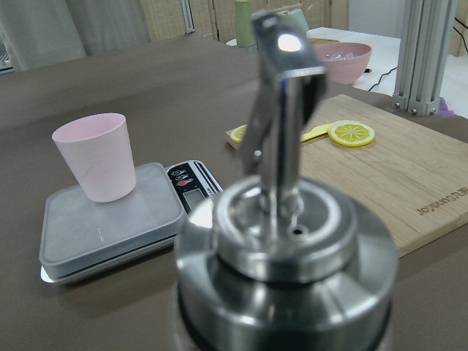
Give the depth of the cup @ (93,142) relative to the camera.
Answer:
13.2 inches
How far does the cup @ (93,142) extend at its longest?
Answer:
4.0 inches
